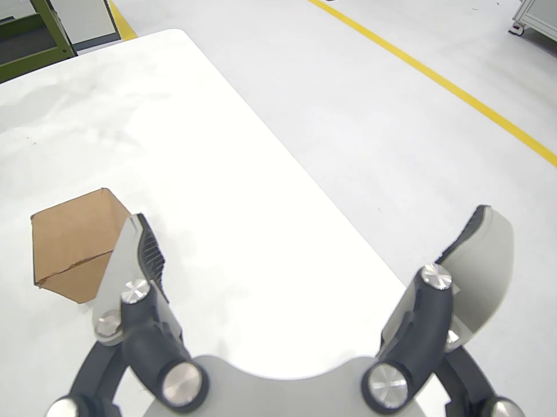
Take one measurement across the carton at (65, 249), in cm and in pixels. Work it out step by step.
Real size ≈ 10.3 cm
Edges: (48, 289), (91, 192)
Size in pixels = √((91 - 48)² + (289 - 192)²) = 106 px
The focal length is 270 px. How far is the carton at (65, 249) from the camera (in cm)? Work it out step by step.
Depth = focal length · real size / size in pixels = 270 · 10.3 / 106 = 26.2 cm
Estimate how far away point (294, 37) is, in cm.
177.9
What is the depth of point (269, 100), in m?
1.42
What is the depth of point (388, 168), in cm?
126.0
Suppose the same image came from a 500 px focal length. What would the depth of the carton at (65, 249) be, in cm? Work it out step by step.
Depth = focal length · real size / size in pixels = 500 · 10.3 / 106 = 48.6 cm
